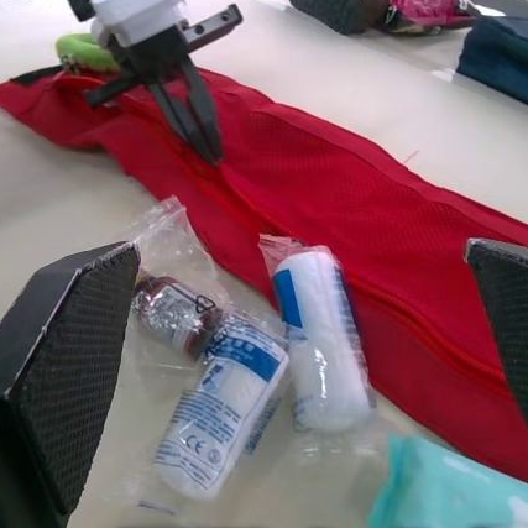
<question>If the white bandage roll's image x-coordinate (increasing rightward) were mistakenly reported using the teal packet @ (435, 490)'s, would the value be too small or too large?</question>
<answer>Too large</answer>
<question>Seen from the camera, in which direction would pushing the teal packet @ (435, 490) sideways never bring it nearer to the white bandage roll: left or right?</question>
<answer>Right</answer>
